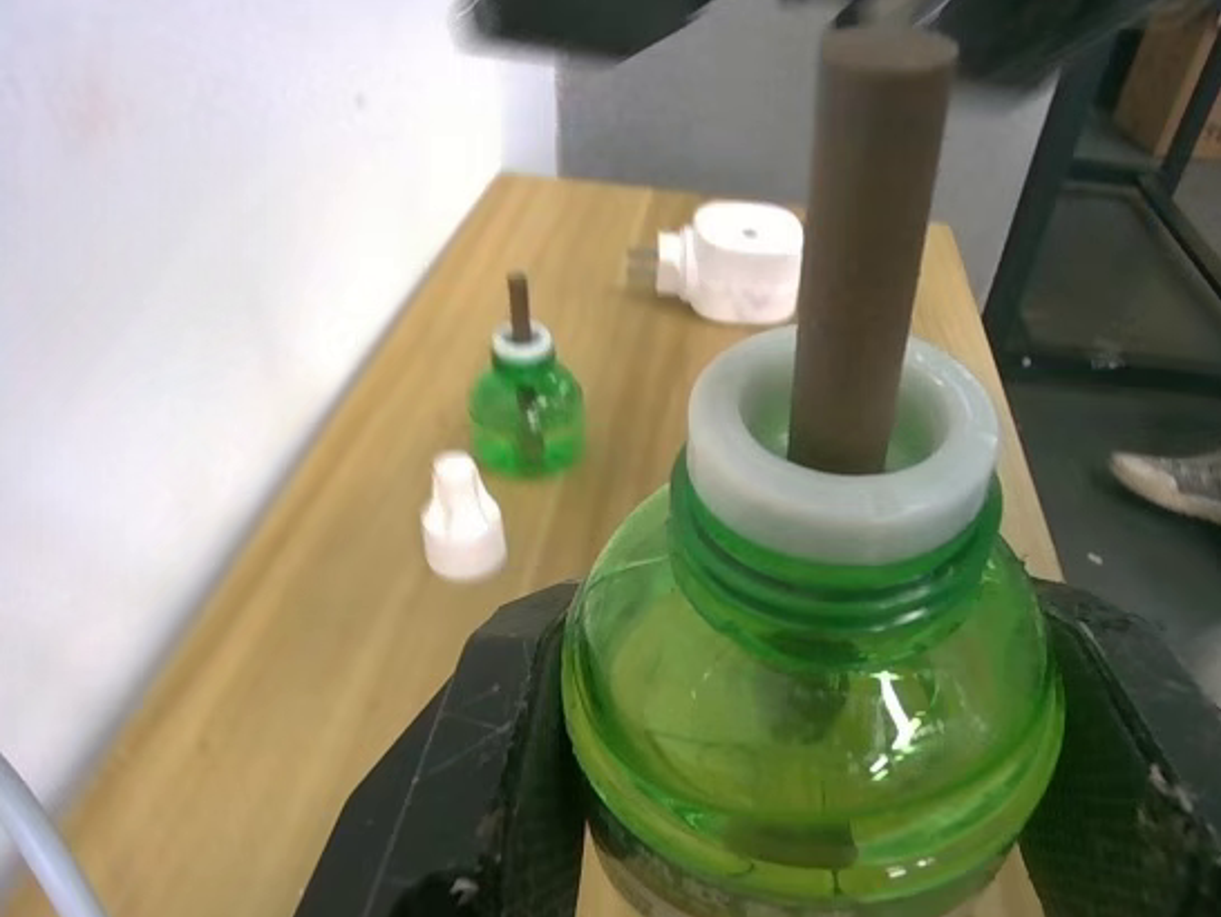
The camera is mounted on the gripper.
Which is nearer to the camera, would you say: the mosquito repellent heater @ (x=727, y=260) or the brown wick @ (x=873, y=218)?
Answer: Pretty sure it's the brown wick.
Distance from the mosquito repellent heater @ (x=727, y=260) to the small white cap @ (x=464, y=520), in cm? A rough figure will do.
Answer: They're about 20 centimetres apart.
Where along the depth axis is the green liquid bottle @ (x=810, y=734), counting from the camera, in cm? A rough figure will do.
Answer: It's about 6 centimetres away.
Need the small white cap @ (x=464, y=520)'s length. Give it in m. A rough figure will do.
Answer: Around 0.05 metres long.
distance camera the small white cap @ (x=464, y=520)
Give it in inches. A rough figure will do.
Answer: 11 inches from the camera.
